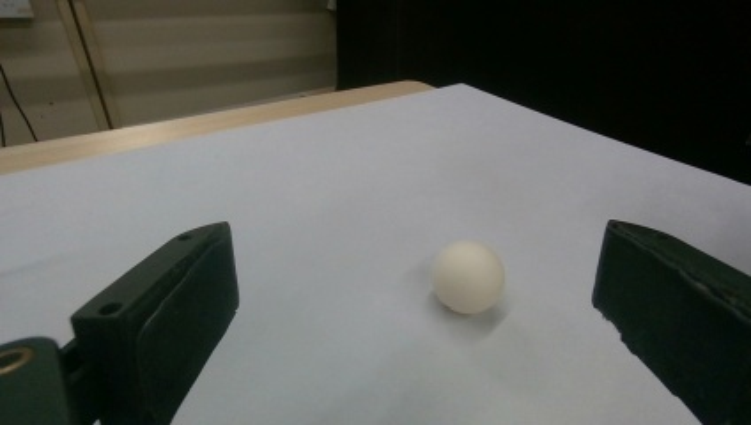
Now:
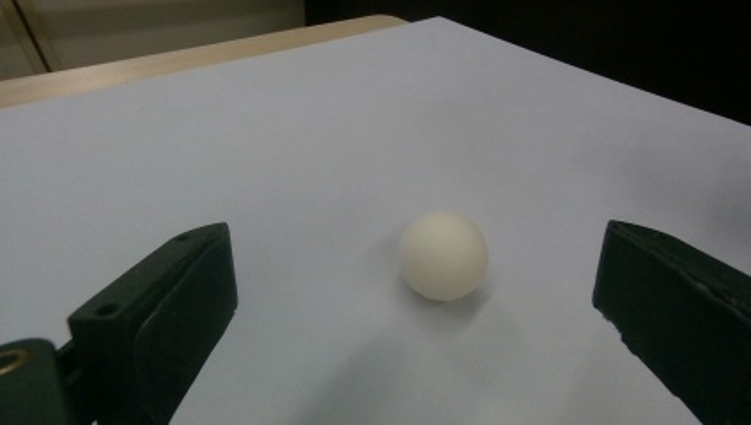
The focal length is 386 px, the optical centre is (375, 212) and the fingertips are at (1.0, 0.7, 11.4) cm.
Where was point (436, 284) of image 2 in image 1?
[463, 297]
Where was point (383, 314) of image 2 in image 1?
[417, 324]
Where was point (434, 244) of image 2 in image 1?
[461, 264]
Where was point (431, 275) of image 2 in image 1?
[459, 289]
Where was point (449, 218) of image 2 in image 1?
[472, 245]
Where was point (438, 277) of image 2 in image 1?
[465, 291]
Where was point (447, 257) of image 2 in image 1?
[472, 275]
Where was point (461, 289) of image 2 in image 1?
[484, 302]
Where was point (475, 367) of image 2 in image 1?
[496, 367]
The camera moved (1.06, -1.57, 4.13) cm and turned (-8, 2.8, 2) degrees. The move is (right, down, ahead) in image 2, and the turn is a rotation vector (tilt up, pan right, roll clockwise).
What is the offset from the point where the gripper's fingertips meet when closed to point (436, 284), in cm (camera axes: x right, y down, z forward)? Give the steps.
Match in image 1: (463, 297)
Lens distortion: small
Without the rotation = (463, 297) rotated by (8, -2.8, -2) degrees = (444, 239)
Shift in y = 239 − 284 = -45 px
Pixels from centre = 239 − 212 = 27 px
Depth = (focal length × move down − pixels from centre × move ahead) ÷ shift = (386 × (-1.57) − 27 × 4.13) ÷ (-45) = (-606.02 − 111.51) ÷ (-45) = -717.53 ÷ (-45) = 15.9 cm
Right of the camera = (x − centre x) × depth ÷ focal length = (436 − 375) × 15.9 ÷ 386 = 2.5 cm
Down from the camera = (y − centre y) × depth ÷ focal length = (284 − 212) × 15.9 ÷ 386 = 3.0 cm
From the fingertips = (right, down, depth) − fingertips = (2.5, 3.0, 15.9) − (1.0, 0.7, 11.4) = (1.5, 2.3, 4.5) cm
Would closing now pinch that exact spot? no
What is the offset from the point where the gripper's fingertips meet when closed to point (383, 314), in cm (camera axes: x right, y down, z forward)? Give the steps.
Match in image 1: (417, 324)
Lens distortion: small
Without the rotation = (417, 324) rotated by (8, -2.8, -2) degrees = (400, 266)
Shift in y = 266 − 314 = -48 px
Pixels from centre = 266 − 212 = 54 px
Depth = (focal length × move down − pixels from centre × move ahead) ÷ shift = (386 × (-1.57) − 54 × 4.13) ÷ (-48) = (-606.02 − 223.02) ÷ (-48) = -829.04 ÷ (-48) = 17.3 cm
Right of the camera = (x − centre x) × depth ÷ focal length = (383 − 375) × 17.3 ÷ 386 = 0.4 cm
Down from the camera = (y − centre y) × depth ÷ focal length = (314 − 212) × 17.3 ÷ 386 = 4.6 cm
From the fingertips = (right, down, depth) − fingertips = (0.4, 4.6, 17.3) − (1.0, 0.7, 11.4) = (-0.6, 3.9, 5.9) cm
Would closing now pinch that exact spot? no
